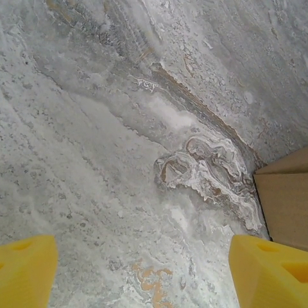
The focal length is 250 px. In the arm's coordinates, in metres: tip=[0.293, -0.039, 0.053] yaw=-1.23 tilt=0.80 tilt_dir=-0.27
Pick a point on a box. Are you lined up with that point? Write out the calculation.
Box: at (303, 205)
Where the gripper would land if lowered vertically: (101, 235)
Error right in the picture ≈ 0.123 m
Error up in the picture ≈ 0.014 m
Picture right, in the arm's axes = (cos(yaw), sin(yaw)) = (cos(-1.23), sin(-1.23)) = (0.334, -0.942)
Picture up, in the arm's axes = (-sin(yaw), cos(yaw)) = (0.942, 0.334)
Move = error right * picture right + error up * picture up = 0.123 * (0.334, -0.942) + 0.014 * (0.942, 0.334) = (0.054, -0.111) m
Target = tip + move = (0.293, -0.039) + (0.054, -0.111) = (0.347, -0.150) m
Distance to move = sqrt(0.054^2 + (-0.111)^2) = 0.123 m
Lined up (within 0.02 m)? 0.123 >= 0.02, so no
